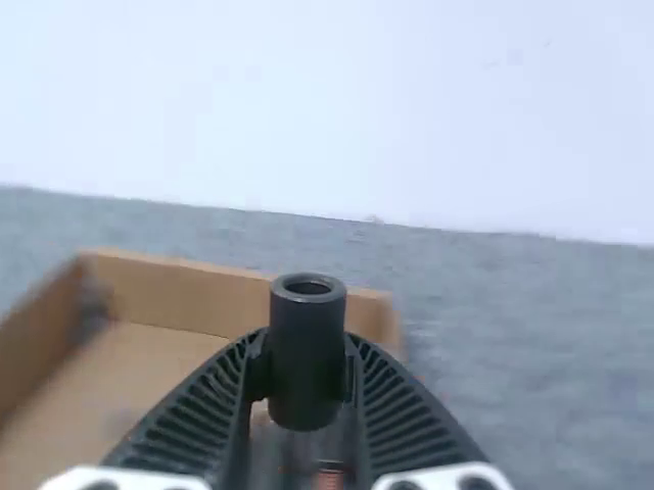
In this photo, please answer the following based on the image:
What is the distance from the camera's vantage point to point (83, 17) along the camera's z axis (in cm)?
29.6

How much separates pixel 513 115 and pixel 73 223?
0.318 metres

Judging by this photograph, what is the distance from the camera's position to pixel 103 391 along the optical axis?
0.205 m

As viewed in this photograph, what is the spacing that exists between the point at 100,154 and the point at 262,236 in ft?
0.458

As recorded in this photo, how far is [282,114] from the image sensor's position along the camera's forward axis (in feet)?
1.038

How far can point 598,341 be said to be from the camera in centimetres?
24.6

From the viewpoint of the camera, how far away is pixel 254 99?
313 mm

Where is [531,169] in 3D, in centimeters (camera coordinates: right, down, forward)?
(13.6, -5.3, 32.3)

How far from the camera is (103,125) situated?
334 millimetres

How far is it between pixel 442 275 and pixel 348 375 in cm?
19.2

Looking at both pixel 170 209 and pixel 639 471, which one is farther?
pixel 170 209

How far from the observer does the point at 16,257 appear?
29.6 centimetres

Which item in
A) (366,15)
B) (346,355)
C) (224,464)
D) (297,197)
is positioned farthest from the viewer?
(297,197)

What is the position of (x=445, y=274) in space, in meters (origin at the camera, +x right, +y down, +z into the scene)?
(0.069, 0.018, 0.294)

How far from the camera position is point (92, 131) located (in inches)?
13.28

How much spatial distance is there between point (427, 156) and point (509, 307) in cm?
11.9

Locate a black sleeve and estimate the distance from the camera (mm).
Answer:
(307, 342), 107 mm
